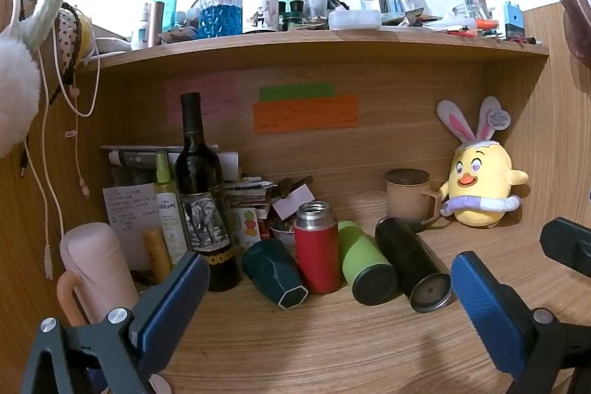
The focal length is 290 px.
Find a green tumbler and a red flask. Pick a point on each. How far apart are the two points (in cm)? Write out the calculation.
Green tumbler: pixel (371, 276), depth: about 34.9 cm
Red flask: pixel (316, 227), depth: about 37.0 cm
Difference across the image: about 9.3 cm
Depth difference = 37.0 - 34.9 = 2.1 cm
Straight-line distance = sqrt(difference across the image^2 + depth difference^2) = sqrt(9.3^2 + 2.1^2) = 9.5 cm
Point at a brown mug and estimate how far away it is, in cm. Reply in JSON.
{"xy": [407, 186], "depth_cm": 53.5}
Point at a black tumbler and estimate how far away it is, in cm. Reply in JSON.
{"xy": [424, 280], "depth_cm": 32.4}
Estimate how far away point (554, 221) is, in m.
0.10
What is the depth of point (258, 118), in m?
0.55
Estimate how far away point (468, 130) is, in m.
0.58
